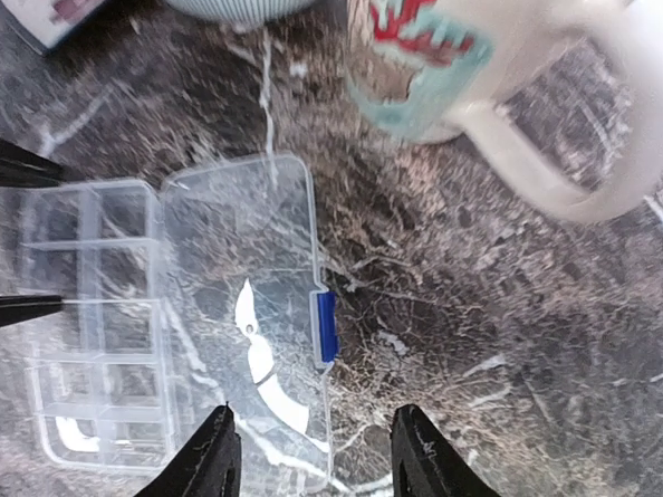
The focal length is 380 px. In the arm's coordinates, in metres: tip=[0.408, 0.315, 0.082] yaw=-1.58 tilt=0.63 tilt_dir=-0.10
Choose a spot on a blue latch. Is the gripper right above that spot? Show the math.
Blue latch: at (327, 351)
Going straight down, the gripper lands at: (307, 377)
Error right in the picture ≈ 0.009 m
Error up in the picture ≈ 0.013 m
Picture right, in the arm's axes = (cos(yaw), sin(yaw)) = (cos(-1.58), sin(-1.58)) = (-0.009, -1.000)
Picture up, in the arm's axes = (-sin(yaw), cos(yaw)) = (1.000, -0.009)
Move = error right · picture right + error up · picture up = 0.009 · (-0.009, -1.000) + 0.013 · (1.000, -0.009) = (0.013, -0.009) m
Goal = tip + move = (0.408, 0.315) + (0.013, -0.009) = (0.421, 0.306) m
Distance to move = √(0.013² + (-0.009)²) = 0.016 m
Lined up (within 0.02 m)? 0.016 < 0.02, so yes
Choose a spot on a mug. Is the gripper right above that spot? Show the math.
Mug: at (449, 36)
Going straight down, the gripper lands at: (307, 377)
Error right in the picture ≈ 0.035 m
Error up in the picture ≈ 0.102 m
Picture right, in the arm's axes = (cos(yaw), sin(yaw)) = (cos(-1.58), sin(-1.58)) = (-0.009, -1.000)
Picture up, in the arm's axes = (-sin(yaw), cos(yaw)) = (1.000, -0.009)
Move = error right · picture right + error up · picture up = 0.035 · (-0.009, -1.000) + 0.102 · (1.000, -0.009) = (0.102, -0.036) m
Goal = tip + move = (0.408, 0.315) + (0.102, -0.036) = (0.510, 0.279) m
Distance to move = √(0.102² + (-0.036)²) = 0.108 m
Lined up (within 0.02 m)? 0.108 ≥ 0.02, so no
